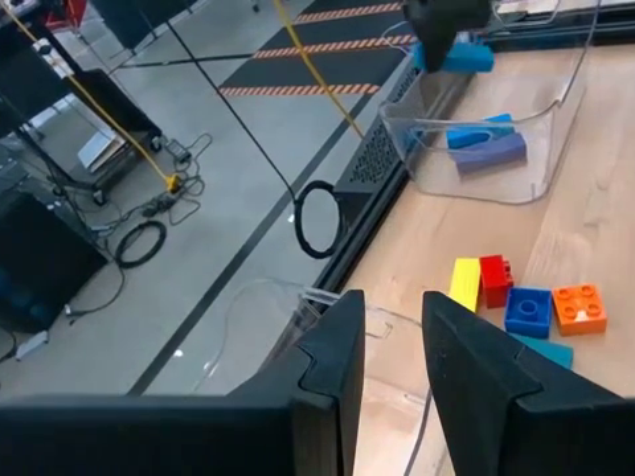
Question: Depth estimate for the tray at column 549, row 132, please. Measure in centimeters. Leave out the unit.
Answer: 35.4

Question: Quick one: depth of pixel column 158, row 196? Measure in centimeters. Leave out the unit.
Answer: 248.4

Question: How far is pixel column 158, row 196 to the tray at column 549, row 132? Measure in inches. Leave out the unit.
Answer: 94.3

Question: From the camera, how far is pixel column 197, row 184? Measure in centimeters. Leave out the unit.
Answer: 244.6

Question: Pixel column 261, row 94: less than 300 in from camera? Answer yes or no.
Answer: yes

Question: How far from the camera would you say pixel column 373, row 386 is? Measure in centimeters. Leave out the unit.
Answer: 34.7

